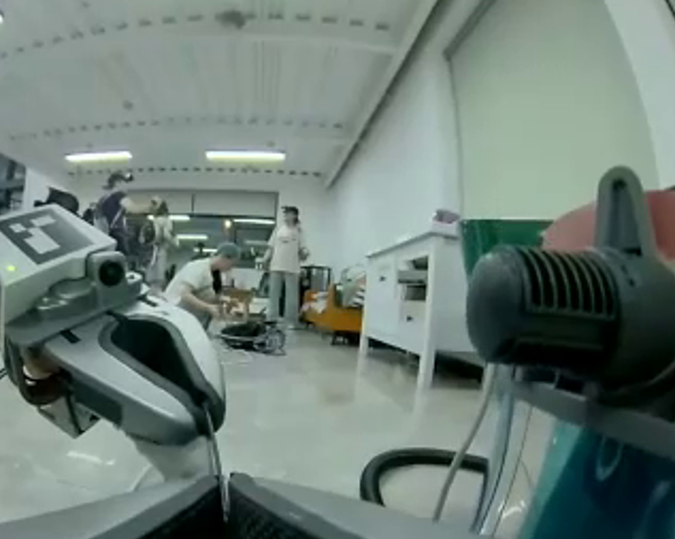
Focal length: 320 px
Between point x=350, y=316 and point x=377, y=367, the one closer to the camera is point x=377, y=367.
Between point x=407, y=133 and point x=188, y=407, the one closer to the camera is point x=188, y=407.
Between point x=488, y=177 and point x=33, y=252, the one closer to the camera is point x=33, y=252.
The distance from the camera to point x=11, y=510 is 23 cm.
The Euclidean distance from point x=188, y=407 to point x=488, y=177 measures 252 cm.
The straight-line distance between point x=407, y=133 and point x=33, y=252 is 346 cm.
